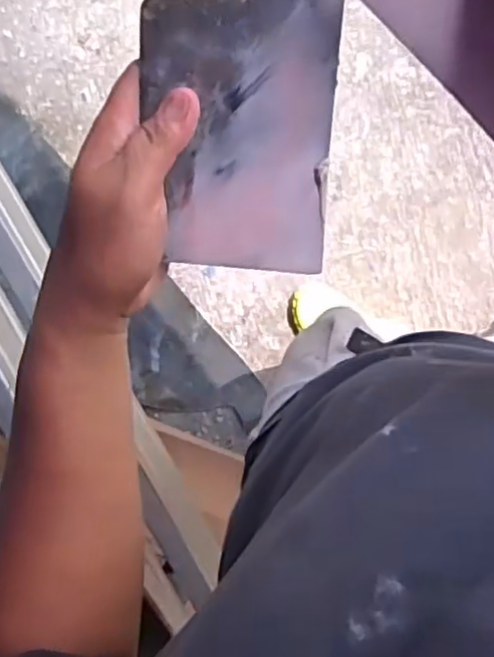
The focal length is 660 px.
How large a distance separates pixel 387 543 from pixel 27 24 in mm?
1599

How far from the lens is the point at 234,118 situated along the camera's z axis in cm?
33.0

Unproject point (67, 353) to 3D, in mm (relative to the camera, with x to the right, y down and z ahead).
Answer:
(-92, 13, 339)

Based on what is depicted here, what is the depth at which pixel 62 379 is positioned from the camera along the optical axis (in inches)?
13.58

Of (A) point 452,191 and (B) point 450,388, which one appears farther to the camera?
(A) point 452,191

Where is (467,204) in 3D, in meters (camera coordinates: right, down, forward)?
(0.469, -0.266, 1.411)

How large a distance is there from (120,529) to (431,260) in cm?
117.4

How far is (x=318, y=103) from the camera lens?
0.332 m

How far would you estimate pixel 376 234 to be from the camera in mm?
1438

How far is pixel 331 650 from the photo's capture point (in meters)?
0.246

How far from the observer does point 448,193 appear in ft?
4.653

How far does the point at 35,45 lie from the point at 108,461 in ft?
4.750

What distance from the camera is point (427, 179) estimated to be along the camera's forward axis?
1420 millimetres

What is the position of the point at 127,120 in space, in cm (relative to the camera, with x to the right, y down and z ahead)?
(-5.8, -10.1, 31.5)

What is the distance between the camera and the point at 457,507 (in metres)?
0.314

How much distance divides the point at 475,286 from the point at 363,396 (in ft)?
3.600

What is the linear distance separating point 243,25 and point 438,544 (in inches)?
10.03

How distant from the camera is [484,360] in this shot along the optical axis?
44.4cm

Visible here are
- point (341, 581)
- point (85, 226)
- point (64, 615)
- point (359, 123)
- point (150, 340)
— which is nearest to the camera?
point (341, 581)

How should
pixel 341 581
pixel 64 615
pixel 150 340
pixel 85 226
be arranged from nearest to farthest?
pixel 341 581, pixel 85 226, pixel 64 615, pixel 150 340

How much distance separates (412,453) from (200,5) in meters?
0.250

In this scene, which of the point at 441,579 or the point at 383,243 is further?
the point at 383,243

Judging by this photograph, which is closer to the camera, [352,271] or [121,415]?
[121,415]
